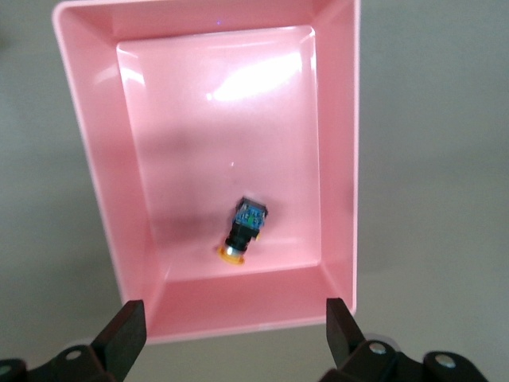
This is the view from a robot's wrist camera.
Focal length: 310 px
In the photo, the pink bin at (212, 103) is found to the left of the gripper.
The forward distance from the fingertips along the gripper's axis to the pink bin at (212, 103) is 204 mm.
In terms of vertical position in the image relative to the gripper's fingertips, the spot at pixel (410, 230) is further up.
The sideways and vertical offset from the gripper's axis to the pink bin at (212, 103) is 37 mm left and 139 mm up.
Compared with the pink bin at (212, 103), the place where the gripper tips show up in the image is lower.
